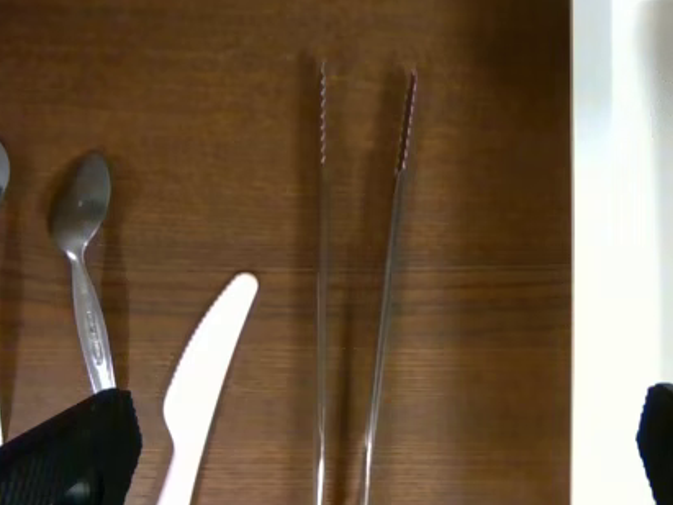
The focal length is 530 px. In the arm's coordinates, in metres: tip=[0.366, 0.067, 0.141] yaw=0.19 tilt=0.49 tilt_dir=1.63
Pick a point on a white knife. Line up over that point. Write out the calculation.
White knife: pixel (197, 382)
Going straight down, the gripper lands at: (366, 310)
Error right in the picture ~ -0.075 m
Error up in the picture ~ -0.032 m
Picture right, in the arm's axes = (cos(yaw), sin(yaw)) = (cos(0.19), sin(0.19)) = (0.982, 0.189)
Picture up, in the arm's axes = (-sin(yaw), cos(yaw)) = (-0.189, 0.982)
Move = error right * picture right + error up * picture up = -0.075 * (0.982, 0.189) + (-0.032) * (-0.189, 0.982) = (-0.068, -0.046) m
New position = tip + move = (0.366, 0.067) + (-0.068, -0.046) = (0.298, 0.021) m
Length of the move = sqrt((-0.068)**2 + (-0.046)**2) = 0.082 m
Lined up already (within 0.02 m)? 0.082 >= 0.02, so no
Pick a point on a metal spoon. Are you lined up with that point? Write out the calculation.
Metal spoon: pixel (81, 209)
Going straight down, the gripper lands at: (366, 310)
Error right in the picture ~ -0.127 m
Error up in the picture ~ 0.045 m
Picture right, in the arm's axes = (cos(yaw), sin(yaw)) = (cos(0.19), sin(0.19)) = (0.982, 0.189)
Picture up, in the arm's axes = (-sin(yaw), cos(yaw)) = (-0.189, 0.982)
Move = error right * picture right + error up * picture up = -0.127 * (0.982, 0.189) + 0.045 * (-0.189, 0.982) = (-0.133, 0.020) m
New position = tip + move = (0.366, 0.067) + (-0.133, 0.020) = (0.233, 0.087) m
Length of the move = sqrt((-0.133)**2 + 0.020**2) = 0.134 m
Lined up (within 0.02 m)? 0.134 >= 0.02, so no
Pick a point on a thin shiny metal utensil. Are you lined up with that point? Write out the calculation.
Thin shiny metal utensil: pixel (411, 94)
Going straight down, the gripper lands at: (366, 310)
Error right in the picture ~ 0.019 m
Error up in the picture ~ 0.101 m
Picture right, in the arm's axes = (cos(yaw), sin(yaw)) = (cos(0.19), sin(0.19)) = (0.982, 0.189)
Picture up, in the arm's axes = (-sin(yaw), cos(yaw)) = (-0.189, 0.982)
Move = error right * picture right + error up * picture up = 0.019 * (0.982, 0.189) + 0.101 * (-0.189, 0.982) = (0.000, 0.103) m
New position = tip + move = (0.366, 0.067) + (0.000, 0.103) = (0.366, 0.170) m
Length of the move = sqrt(0.000**2 + 0.103**2) = 0.103 m
Lined up (within 0.02 m)? 0.103 >= 0.02, so no
